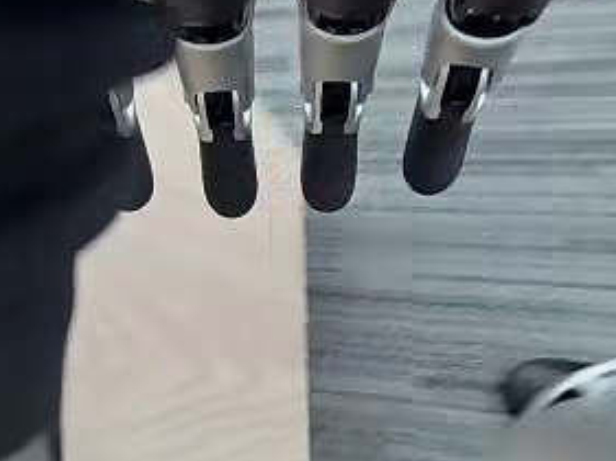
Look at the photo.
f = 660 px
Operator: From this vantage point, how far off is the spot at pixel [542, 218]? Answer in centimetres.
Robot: I'd say 61.3 cm.
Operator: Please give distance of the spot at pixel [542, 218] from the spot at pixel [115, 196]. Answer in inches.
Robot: I get 23.4 in.
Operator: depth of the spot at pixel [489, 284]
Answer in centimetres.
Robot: 61.1 cm, roughly.
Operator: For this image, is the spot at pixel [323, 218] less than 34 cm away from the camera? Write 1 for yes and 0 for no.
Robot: 0
